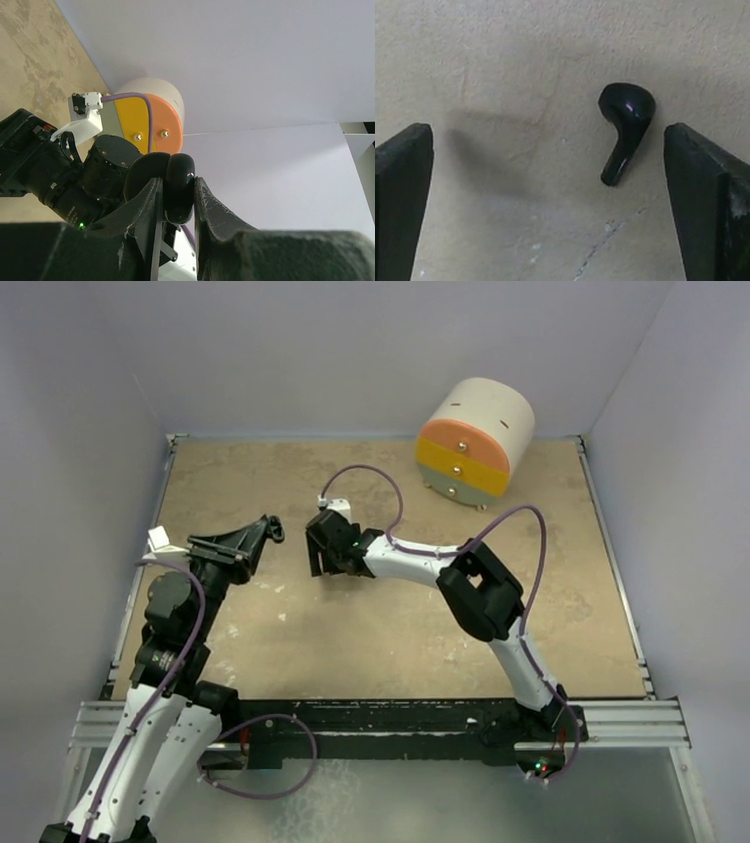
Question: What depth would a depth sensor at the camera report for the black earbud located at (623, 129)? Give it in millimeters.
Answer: Approx. 148mm

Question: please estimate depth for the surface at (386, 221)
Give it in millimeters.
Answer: Approx. 111mm

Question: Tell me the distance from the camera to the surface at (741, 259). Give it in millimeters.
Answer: Approx. 94mm

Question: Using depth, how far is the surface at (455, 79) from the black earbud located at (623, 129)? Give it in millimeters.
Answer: Approx. 55mm

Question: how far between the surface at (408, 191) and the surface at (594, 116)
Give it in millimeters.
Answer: Approx. 60mm

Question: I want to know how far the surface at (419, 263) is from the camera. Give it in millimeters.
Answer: Approx. 181mm

